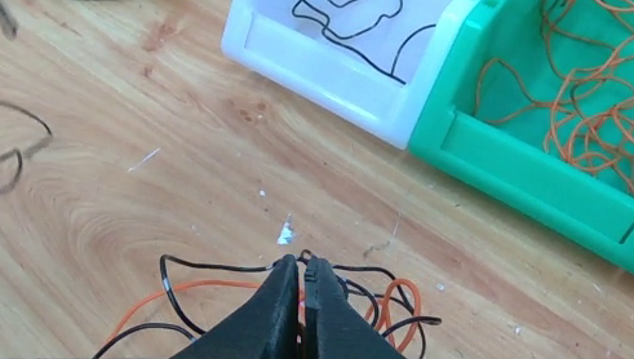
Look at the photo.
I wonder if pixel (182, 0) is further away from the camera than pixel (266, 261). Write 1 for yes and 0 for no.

1

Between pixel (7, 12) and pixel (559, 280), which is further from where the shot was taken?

That's pixel (7, 12).

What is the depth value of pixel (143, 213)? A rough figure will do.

The camera is 29 cm from pixel (143, 213).

